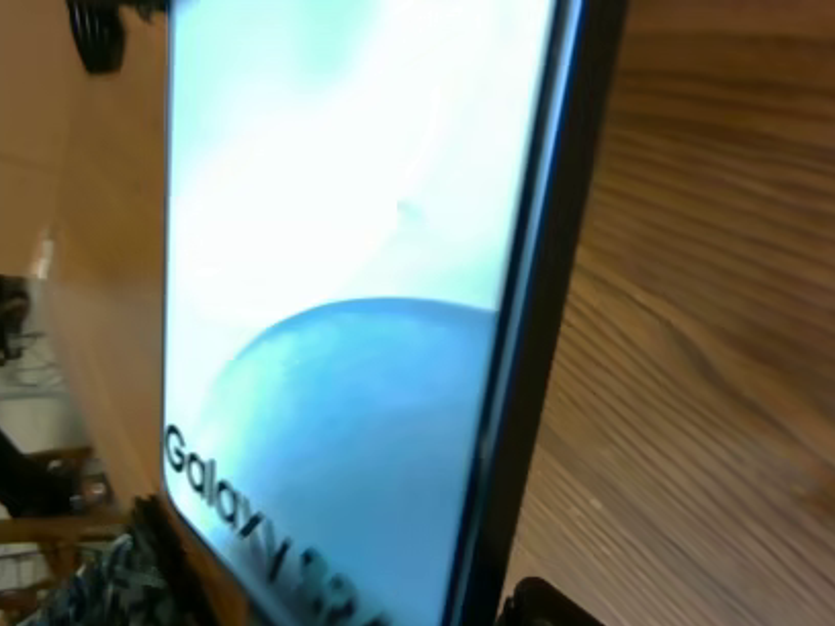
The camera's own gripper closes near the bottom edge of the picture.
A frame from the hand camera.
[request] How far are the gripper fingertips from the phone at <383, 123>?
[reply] approx. 2.6in
